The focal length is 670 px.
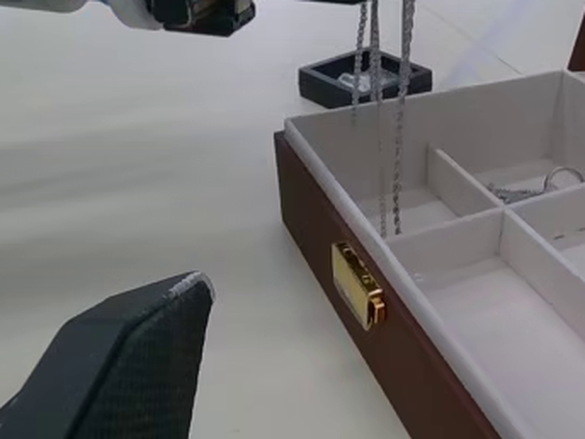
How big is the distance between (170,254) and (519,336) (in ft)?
0.557

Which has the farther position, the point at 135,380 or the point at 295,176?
the point at 295,176

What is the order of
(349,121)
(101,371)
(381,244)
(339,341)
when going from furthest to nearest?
(349,121) > (339,341) > (381,244) > (101,371)

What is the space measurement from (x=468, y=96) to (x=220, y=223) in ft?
0.473

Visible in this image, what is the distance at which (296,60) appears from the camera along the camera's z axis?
0.541 meters

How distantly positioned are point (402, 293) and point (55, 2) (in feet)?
0.652

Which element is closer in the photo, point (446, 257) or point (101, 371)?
point (101, 371)

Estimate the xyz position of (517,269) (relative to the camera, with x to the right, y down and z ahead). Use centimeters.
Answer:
(10.1, 2.3, 28.7)

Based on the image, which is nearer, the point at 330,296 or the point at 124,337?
the point at 124,337

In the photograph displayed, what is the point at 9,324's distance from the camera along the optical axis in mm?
300

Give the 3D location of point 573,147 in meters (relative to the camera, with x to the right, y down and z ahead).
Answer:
(0.155, -0.040, 0.350)

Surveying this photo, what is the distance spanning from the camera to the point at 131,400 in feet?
0.241

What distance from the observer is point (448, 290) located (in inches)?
11.23

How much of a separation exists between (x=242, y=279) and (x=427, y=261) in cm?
8.6

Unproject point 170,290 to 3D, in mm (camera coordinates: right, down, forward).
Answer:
(-15, 9, 89)

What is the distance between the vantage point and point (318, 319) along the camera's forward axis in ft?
0.939

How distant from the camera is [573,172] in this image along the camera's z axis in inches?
13.68

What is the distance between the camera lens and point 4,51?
1.920ft

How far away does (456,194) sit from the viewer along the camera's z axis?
1.081ft

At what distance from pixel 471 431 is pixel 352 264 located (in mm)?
81

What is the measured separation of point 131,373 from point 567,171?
0.326 metres

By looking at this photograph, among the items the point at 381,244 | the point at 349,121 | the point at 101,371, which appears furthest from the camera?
the point at 349,121

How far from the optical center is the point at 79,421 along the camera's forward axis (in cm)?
6.4
